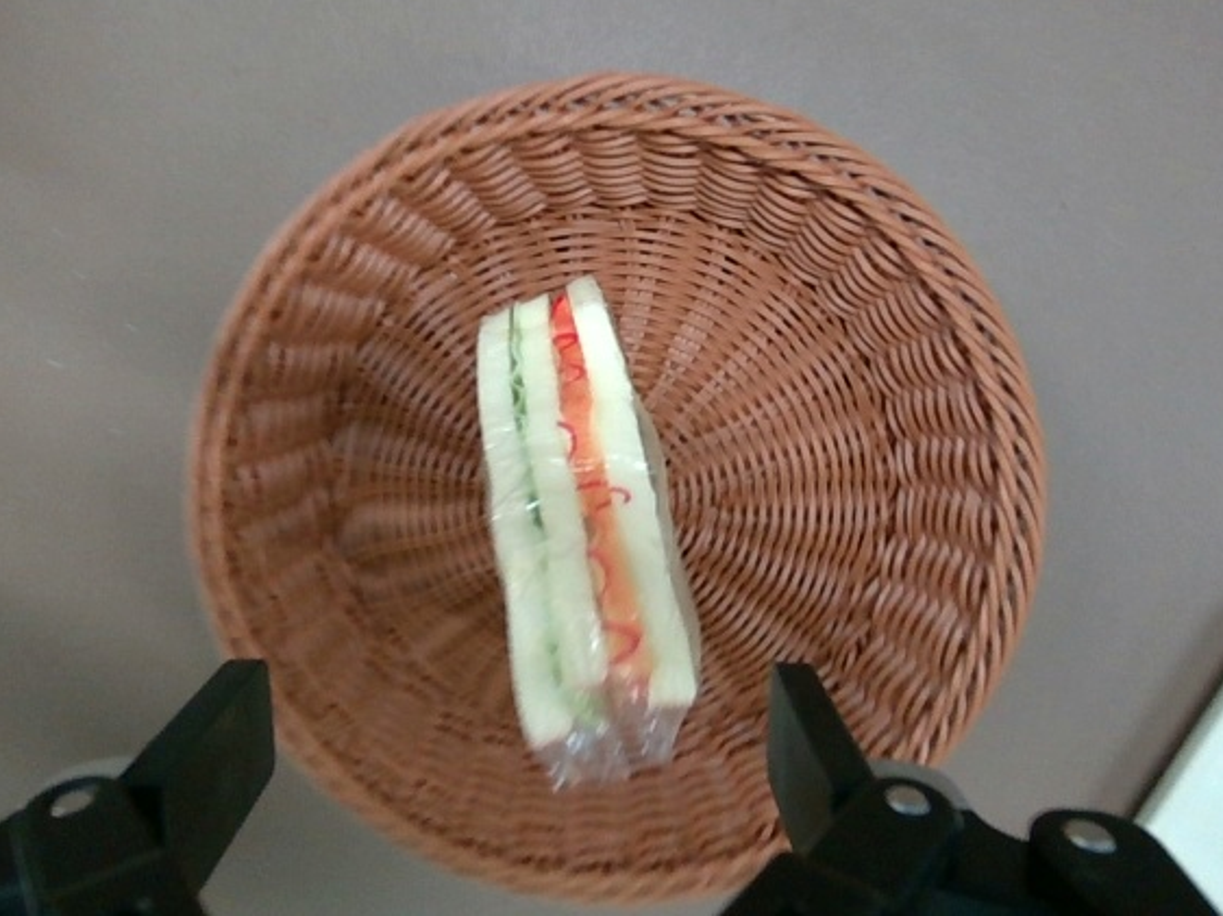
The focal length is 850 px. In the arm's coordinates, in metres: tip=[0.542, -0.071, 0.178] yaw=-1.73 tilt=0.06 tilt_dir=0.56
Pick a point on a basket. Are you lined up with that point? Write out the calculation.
Basket: pixel (867, 462)
Spot straight below the gripper: (554, 559)
Error right in the picture: about 0.112 m
Error up in the picture: about 0.011 m
Picture right, in the arm's axes = (cos(yaw), sin(yaw)) = (cos(-1.73), sin(-1.73)) = (-0.159, -0.987)
Picture up, in the arm's axes = (-sin(yaw), cos(yaw)) = (0.987, -0.159)
Move = error right * picture right + error up * picture up = 0.112 * (-0.159, -0.987) + 0.011 * (0.987, -0.159) = (-0.007, -0.112) m
Target = tip + move = (0.542, -0.071) + (-0.007, -0.112) = (0.535, -0.183) m
Length of the move = sqrt((-0.007)^2 + (-0.112)^2) = 0.112 m
Lined up (within 0.02 m)? 0.112 >= 0.02, so no
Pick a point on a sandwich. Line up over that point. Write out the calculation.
Sandwich: pixel (573, 527)
Spot straight below the gripper: (554, 559)
Error right in the picture: about 0.005 m
Error up in the picture: about 0.008 m
Picture right, in the arm's axes = (cos(yaw), sin(yaw)) = (cos(-1.73), sin(-1.73)) = (-0.159, -0.987)
Picture up, in the arm's axes = (-sin(yaw), cos(yaw)) = (0.987, -0.159)
Move = error right * picture right + error up * picture up = 0.005 * (-0.159, -0.987) + 0.008 * (0.987, -0.159) = (0.007, -0.006) m
Target = tip + move = (0.542, -0.071) + (0.007, -0.006) = (0.549, -0.077) m
Length of the move = sqrt(0.007^2 + (-0.006)^2) = 0.009 m
Lined up before the move (within 0.02 m)? 0.009 < 0.02, so yes
